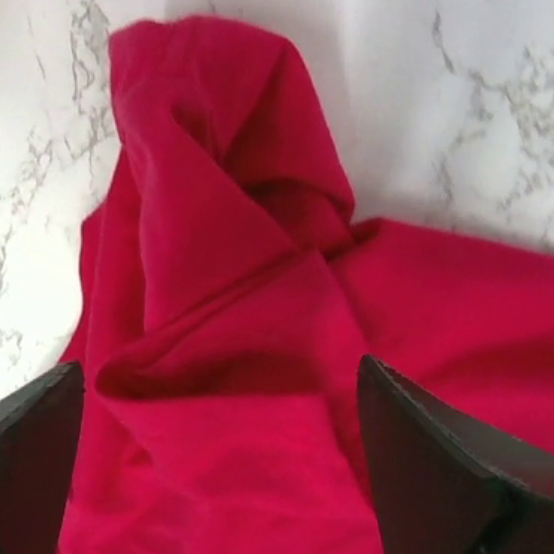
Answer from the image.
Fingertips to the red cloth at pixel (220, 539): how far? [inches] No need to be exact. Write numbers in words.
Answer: Five inches.
